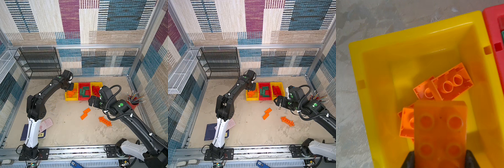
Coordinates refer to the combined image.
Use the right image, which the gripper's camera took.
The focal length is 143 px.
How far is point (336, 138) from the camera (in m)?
0.19
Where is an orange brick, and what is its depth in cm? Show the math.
Position in the image: (439, 128)
Endpoints: (414, 153), (466, 153)
Apparent size = 466 - 414 = 52 px
True size ~ 3.0 cm
Depth = focal length * true size / apparent size = 143 * 3.0 / 52 = 8.2 cm
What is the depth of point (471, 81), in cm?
17.4
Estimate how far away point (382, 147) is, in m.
0.12
